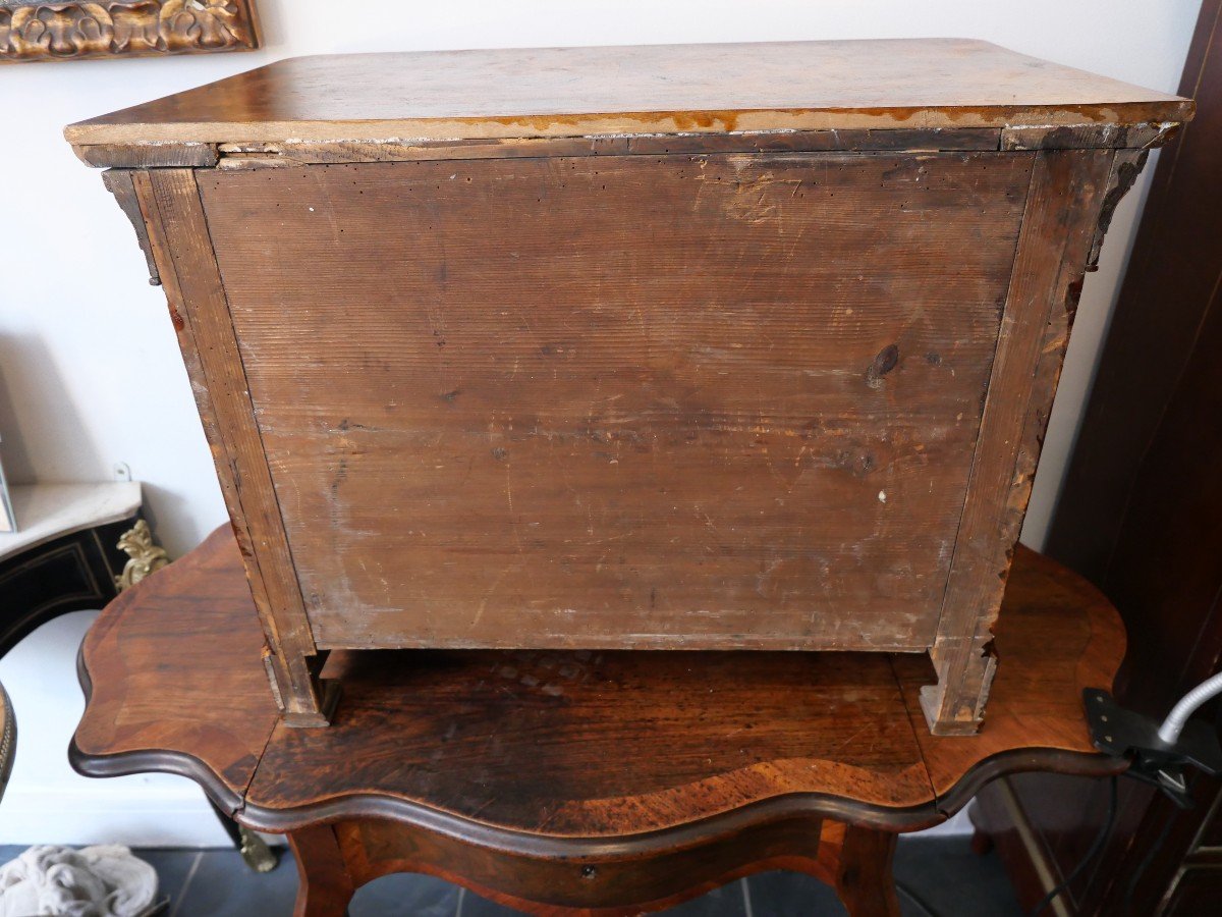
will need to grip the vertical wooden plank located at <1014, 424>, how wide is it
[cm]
4 centimetres

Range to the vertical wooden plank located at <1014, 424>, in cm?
81 centimetres

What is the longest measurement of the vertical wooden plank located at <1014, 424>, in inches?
17 inches

